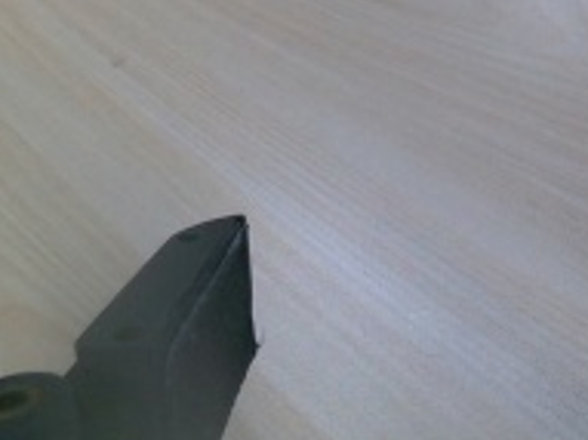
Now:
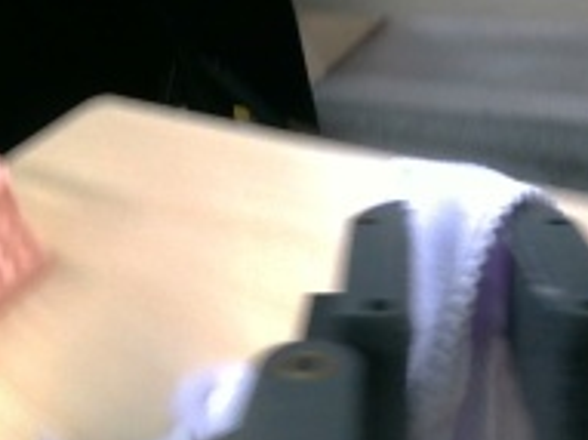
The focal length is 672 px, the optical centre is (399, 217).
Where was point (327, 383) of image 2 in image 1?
on the gripper
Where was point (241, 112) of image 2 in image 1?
out of view
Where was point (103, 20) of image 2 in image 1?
out of view
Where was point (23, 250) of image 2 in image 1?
out of view
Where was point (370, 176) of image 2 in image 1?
out of view
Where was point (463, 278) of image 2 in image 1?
moved
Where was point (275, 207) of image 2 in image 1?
out of view
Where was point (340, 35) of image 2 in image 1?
out of view
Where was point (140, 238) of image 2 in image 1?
out of view
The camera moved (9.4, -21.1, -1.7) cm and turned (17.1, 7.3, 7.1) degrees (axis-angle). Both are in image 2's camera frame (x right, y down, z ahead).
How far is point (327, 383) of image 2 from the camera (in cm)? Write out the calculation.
Match in image 1: it moves with the camera, so can't triangulate
Depth by eye ~ 6.8 cm
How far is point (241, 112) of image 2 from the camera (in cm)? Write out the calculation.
Match in image 1: out of view, so can't triangulate
Depth by eye ~ 150.3 cm
